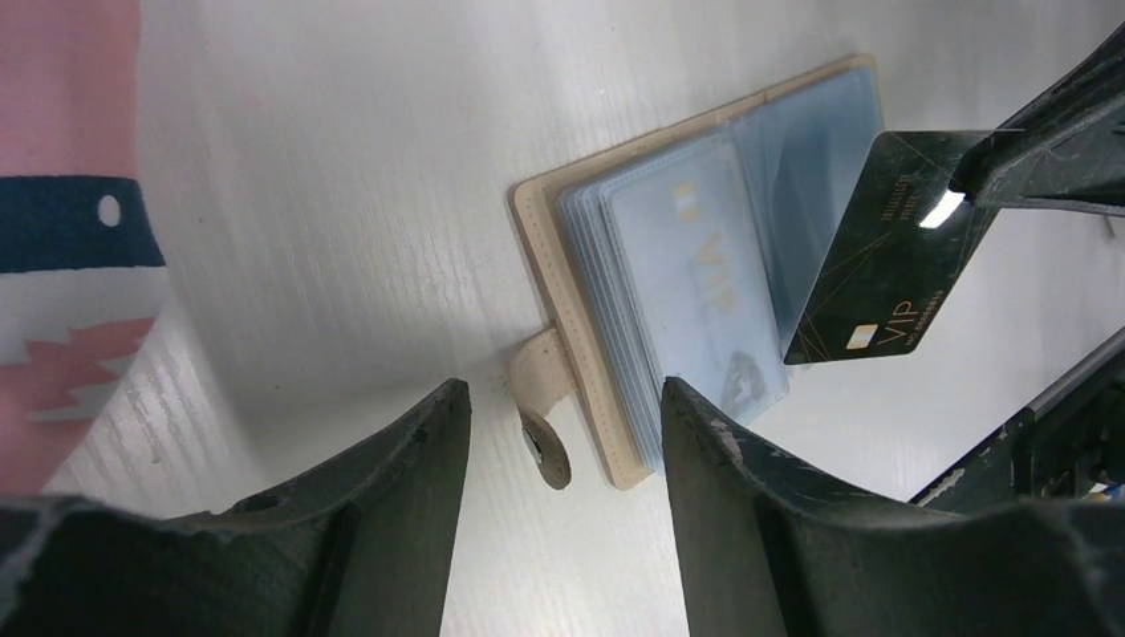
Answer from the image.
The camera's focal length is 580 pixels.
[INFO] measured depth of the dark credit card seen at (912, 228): 17.2 centimetres
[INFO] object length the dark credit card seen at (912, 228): 7.9 centimetres
